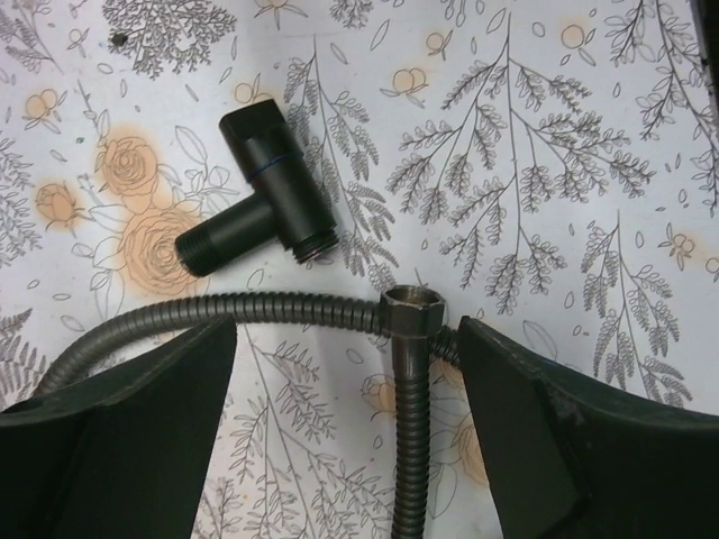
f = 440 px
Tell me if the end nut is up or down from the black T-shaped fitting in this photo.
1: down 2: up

1: down

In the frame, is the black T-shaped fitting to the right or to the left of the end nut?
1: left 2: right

1: left

